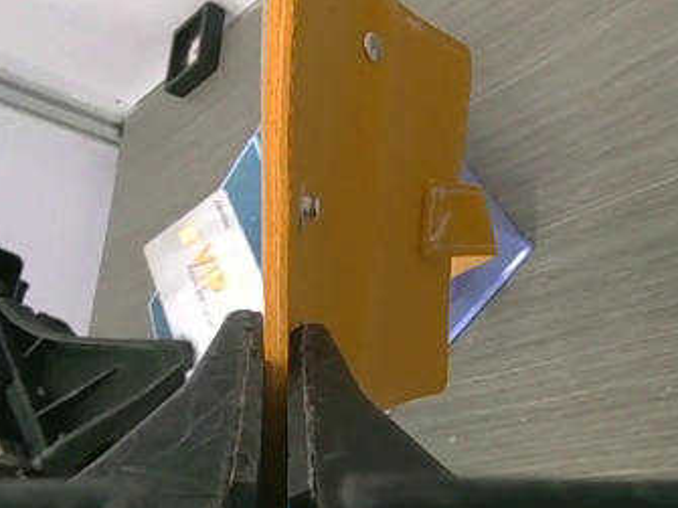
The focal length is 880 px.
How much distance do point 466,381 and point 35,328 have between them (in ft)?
0.709

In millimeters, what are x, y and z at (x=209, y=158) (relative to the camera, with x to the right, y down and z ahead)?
(-113, -83, 756)

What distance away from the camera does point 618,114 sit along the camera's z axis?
0.409 m

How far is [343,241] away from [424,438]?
322 mm

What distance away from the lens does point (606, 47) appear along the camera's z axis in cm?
42.7

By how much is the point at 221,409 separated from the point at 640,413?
291 mm

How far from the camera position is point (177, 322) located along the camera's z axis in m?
0.563

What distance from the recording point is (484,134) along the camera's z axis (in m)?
0.480

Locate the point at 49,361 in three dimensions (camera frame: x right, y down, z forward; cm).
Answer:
(-14.4, 5.3, 42.7)

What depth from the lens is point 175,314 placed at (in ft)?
1.874

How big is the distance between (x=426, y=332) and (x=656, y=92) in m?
0.256

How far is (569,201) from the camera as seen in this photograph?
16.48 inches

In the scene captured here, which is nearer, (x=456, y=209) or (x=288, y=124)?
(x=288, y=124)

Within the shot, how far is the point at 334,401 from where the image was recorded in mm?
107

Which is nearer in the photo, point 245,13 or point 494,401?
point 494,401

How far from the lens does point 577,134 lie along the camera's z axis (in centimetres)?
42.6

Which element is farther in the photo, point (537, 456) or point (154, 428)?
point (537, 456)

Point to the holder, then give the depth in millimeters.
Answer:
(355, 181), 152 millimeters
